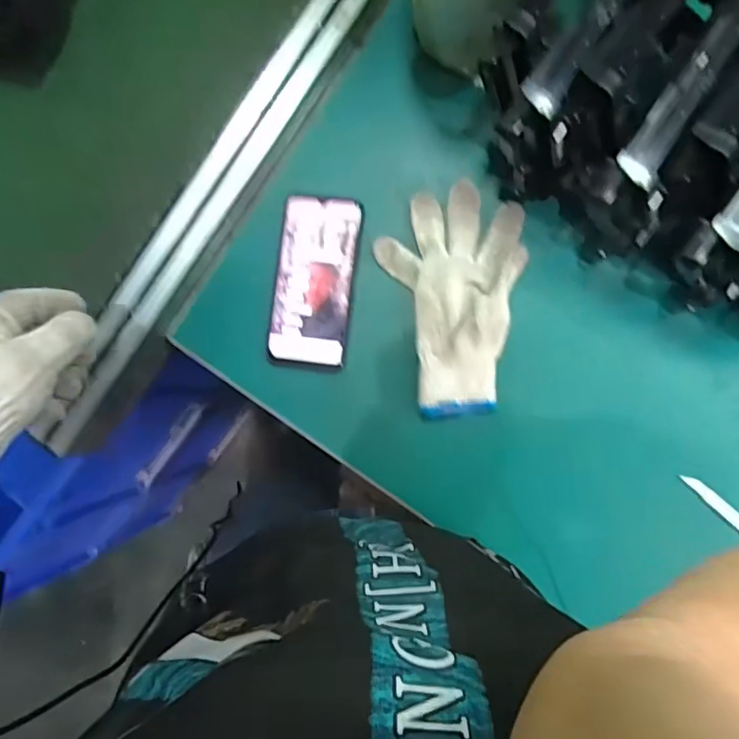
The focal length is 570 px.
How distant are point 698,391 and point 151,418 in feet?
2.507

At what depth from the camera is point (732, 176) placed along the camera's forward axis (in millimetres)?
393

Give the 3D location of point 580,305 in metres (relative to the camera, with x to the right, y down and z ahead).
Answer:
(0.201, -0.062, 0.541)

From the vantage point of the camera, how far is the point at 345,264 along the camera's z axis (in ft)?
1.776

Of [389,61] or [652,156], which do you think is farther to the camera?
[389,61]

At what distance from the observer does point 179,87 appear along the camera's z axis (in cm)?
63.3

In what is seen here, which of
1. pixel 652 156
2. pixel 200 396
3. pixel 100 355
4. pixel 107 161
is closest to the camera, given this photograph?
pixel 652 156

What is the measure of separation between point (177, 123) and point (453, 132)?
325 mm

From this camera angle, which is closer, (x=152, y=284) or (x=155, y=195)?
(x=152, y=284)

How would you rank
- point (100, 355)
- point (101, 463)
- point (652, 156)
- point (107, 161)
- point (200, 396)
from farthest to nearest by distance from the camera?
point (200, 396) > point (101, 463) > point (107, 161) > point (100, 355) > point (652, 156)

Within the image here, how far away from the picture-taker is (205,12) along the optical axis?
1.968 feet

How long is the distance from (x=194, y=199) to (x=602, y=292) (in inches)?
15.45

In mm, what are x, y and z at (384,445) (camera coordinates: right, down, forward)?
(15, 75, 559)

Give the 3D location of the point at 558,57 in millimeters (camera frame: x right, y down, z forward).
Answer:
(131, -215, 391)

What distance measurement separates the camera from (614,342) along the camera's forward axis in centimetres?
54.9

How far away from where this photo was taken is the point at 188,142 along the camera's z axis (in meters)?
0.668

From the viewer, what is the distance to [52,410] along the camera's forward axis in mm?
410

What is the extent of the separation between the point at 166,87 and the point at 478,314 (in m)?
0.431

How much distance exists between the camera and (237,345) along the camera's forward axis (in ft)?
1.829

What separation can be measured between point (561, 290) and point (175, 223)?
0.368 metres

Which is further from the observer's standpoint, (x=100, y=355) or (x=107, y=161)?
(x=107, y=161)

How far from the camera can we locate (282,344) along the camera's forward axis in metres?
0.544

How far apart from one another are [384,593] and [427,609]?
0.93 inches
